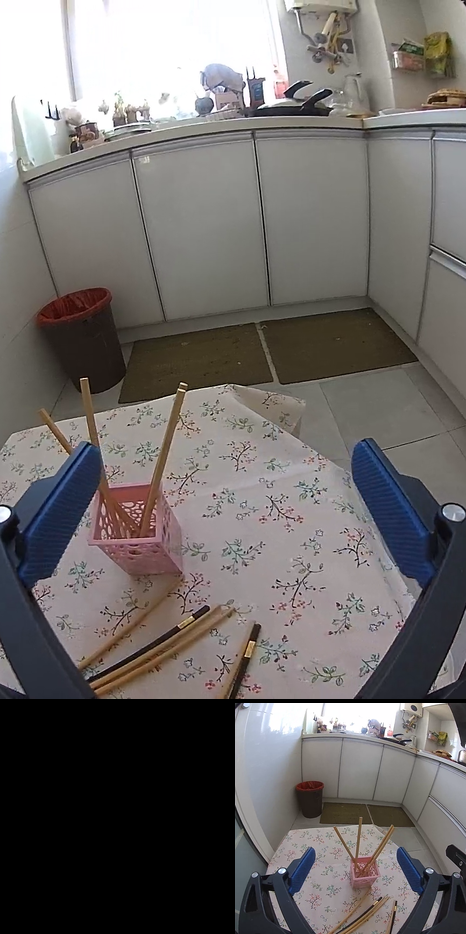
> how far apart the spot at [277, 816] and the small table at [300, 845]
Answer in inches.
~14.0 inches
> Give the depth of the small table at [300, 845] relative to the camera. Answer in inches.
~17.3 inches
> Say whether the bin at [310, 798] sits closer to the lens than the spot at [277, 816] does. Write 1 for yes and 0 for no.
0
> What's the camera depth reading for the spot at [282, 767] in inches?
~23.6 inches
